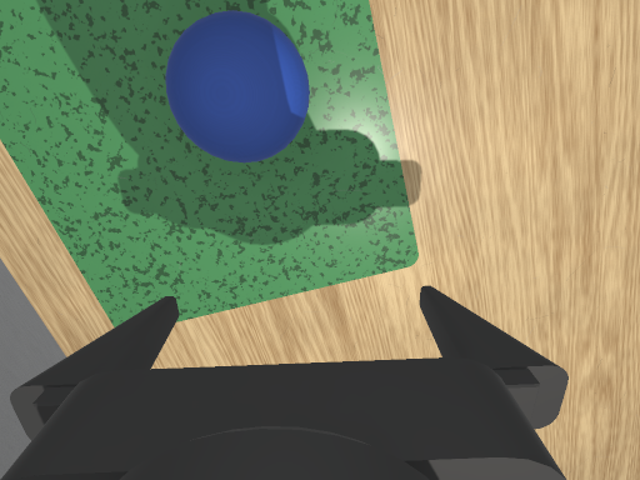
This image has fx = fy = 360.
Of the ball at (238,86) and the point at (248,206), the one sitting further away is the point at (248,206).
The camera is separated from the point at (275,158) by 9 in.
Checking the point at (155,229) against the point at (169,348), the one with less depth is the point at (155,229).
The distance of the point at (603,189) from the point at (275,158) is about 8 in.
